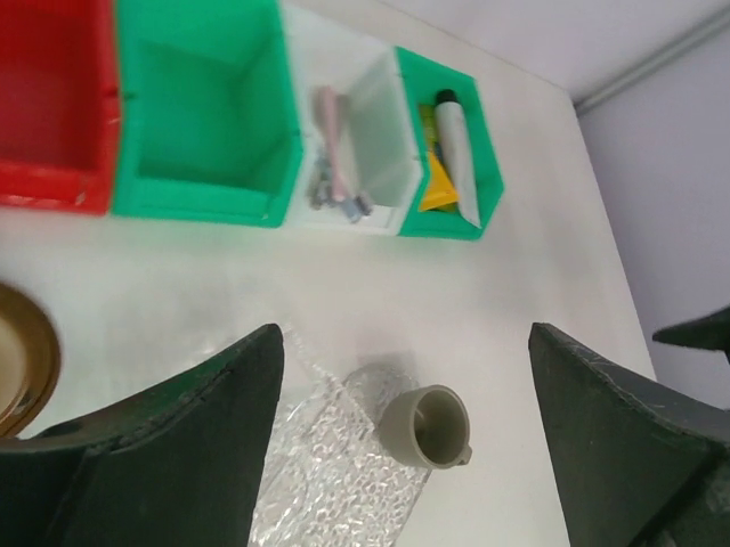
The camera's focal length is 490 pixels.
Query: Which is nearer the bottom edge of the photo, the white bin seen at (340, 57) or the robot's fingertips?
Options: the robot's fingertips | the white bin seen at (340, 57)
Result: the robot's fingertips
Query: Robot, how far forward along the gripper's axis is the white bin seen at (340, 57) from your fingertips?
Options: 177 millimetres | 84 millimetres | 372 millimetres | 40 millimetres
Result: 372 millimetres
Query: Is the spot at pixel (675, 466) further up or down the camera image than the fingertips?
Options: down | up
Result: down
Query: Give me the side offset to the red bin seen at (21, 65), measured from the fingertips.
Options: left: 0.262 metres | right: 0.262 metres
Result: left: 0.262 metres
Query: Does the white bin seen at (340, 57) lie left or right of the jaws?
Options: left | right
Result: left
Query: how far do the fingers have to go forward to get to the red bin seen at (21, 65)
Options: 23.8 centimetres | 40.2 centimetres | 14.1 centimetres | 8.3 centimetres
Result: 23.8 centimetres
